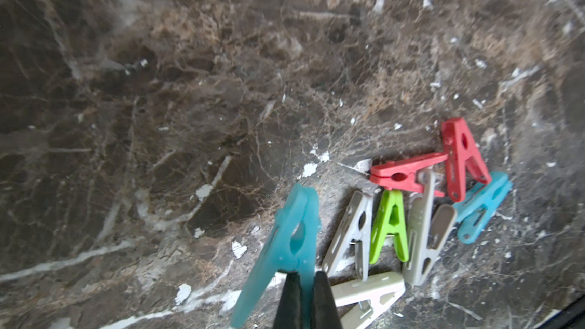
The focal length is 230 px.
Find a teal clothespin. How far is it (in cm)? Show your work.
Position in the image: (484, 197)
Edge pixels: (457, 232), (499, 172)
Span in the image = √((499 - 457)² + (232 - 172)²) = 73 px
True span ≈ 5.3 cm
Distance = focal length · true span / span in the image = 230 · 5.3 / 73 = 16.7 cm
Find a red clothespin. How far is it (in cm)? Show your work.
Position in the image: (395, 175)
Edge pixels: (407, 159), (413, 191)
Span in the image = √((413 - 407)² + (191 - 159)²) = 33 px
True span ≈ 2.1 cm
Distance = focal length · true span / span in the image = 230 · 2.1 / 33 = 14.6 cm
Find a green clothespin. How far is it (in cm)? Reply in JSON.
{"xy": [388, 220], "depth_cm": 15.3}
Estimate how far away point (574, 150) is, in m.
0.20
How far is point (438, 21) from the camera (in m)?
0.16
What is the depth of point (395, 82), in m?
0.15
